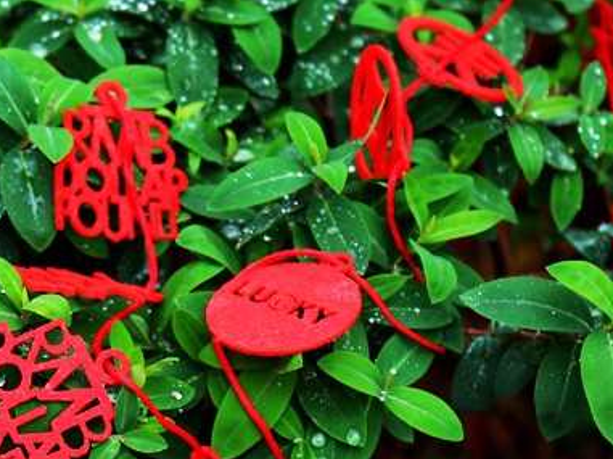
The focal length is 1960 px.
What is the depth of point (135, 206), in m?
0.583
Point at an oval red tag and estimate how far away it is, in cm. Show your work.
Pixel: (283, 308)
Endpoints: (206, 319), (359, 297)
Apparent span = √((359 − 206)² + (319 − 297)²) = 155 px
Real span ≈ 4.4 cm
Depth = focal length × real span / apparent span = 1960 × 4.4 / 155 = 55.6 cm
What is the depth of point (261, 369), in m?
0.560
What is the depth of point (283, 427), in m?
0.558
